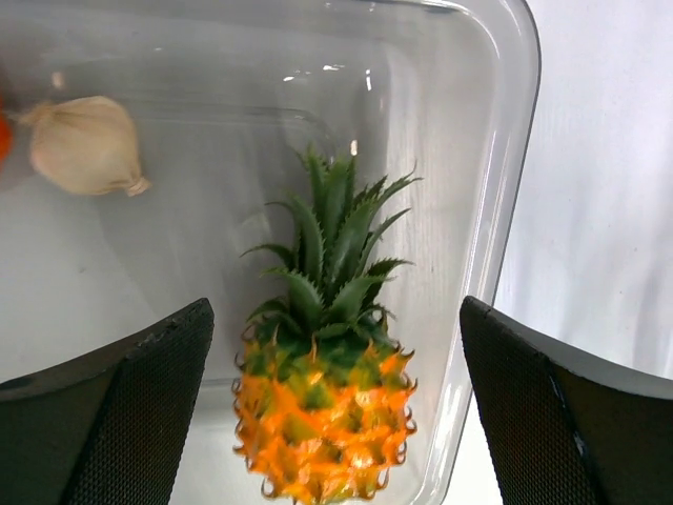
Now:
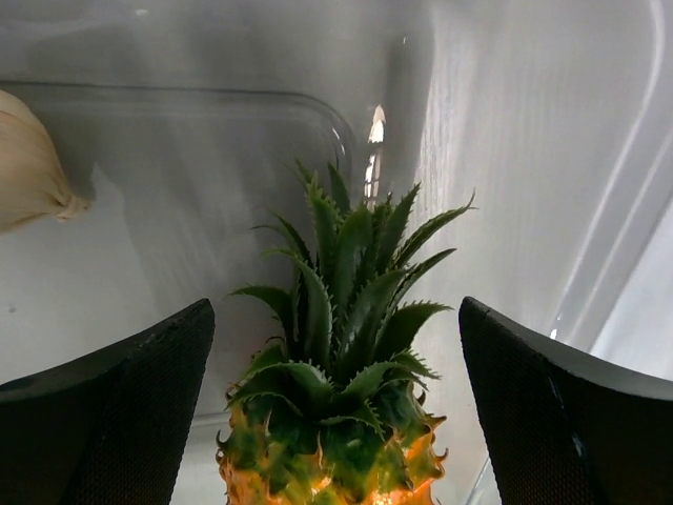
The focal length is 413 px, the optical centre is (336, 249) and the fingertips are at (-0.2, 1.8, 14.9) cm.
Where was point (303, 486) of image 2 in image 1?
[301, 379]
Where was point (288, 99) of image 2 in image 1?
[295, 114]
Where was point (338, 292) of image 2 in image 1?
[327, 228]
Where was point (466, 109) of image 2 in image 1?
[417, 123]
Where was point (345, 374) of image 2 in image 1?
[332, 295]
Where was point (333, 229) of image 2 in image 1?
[322, 183]
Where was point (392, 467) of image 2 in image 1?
[369, 371]
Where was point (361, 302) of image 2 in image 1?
[342, 237]
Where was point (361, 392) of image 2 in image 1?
[344, 310]
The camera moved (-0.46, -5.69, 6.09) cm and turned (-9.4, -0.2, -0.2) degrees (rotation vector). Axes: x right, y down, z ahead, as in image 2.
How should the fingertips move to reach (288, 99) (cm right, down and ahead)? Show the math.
In image 1: (295, 114)
Lens distortion: small
With the camera's turn undone = (295, 114) rotated by (9.4, 0.2, 0.2) degrees = (294, 34)
Disparity in y = 34 - 99 = -65 px
Pixels from centre = 34 - 249 = -215 px
Depth = (focal length * move down - pixels from centre * move ahead) / disparity = (413 * (-5.69) - (-215) * 6.09) / (-65) = (-2349.97 - (-1309.35)) / (-65) = -1040.62 / (-65) = 16.0 cm
Right of the camera = (x - centre x) * depth / focal length = (288 - 336) * 16.0 / 413 = -1.9 cm
Down from the camera = (y - centre y) * depth / focal length = (99 - 249) * 16.0 / 413 = -5.8 cm
Offset = (right, down, depth) - fingertips = (-1.9, -5.8, 16.0) - (-0.2, 1.8, 14.9) = (-1.7, -7.6, 1.1) cm
If I closed now, would that point be between the fingertips? no
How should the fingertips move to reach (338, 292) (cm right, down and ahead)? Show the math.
In image 1: (327, 228)
Lens distortion: small
With the camera's turn undone = (327, 228) rotated by (9.4, 0.2, 0.2) degrees = (328, 159)
Disparity in y = 159 - 292 = -133 px
Pixels from centre = 159 - 249 = -90 px
Depth = (focal length * move down - pixels from centre * move ahead) / disparity = (413 * (-5.69) - (-90) * 6.09) / (-133) = (-2349.97 - (-548.1)) / (-133) = -1801.87 / (-133) = 13.5 cm
Right of the camera = (x - centre x) * depth / focal length = (338 - 336) * 13.5 / 413 = 0.1 cm
Down from the camera = (y - centre y) * depth / focal length = (292 - 249) * 13.5 / 413 = 1.4 cm
Offset = (right, down, depth) - fingertips = (0.1, 1.4, 13.5) - (-0.2, 1.8, 14.9) = (0.3, -0.4, -1.4) cm
If I closed now, would that point be between the fingertips? maybe
